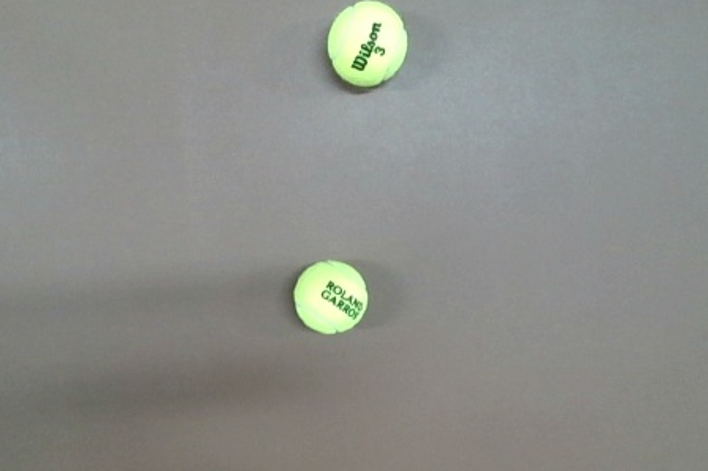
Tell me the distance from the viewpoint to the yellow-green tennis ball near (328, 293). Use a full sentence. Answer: The yellow-green tennis ball near (328, 293) sits 55.2 centimetres from the camera.
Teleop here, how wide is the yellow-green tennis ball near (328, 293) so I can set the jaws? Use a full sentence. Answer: In reality, the yellow-green tennis ball near (328, 293) is 6.7 centimetres wide.
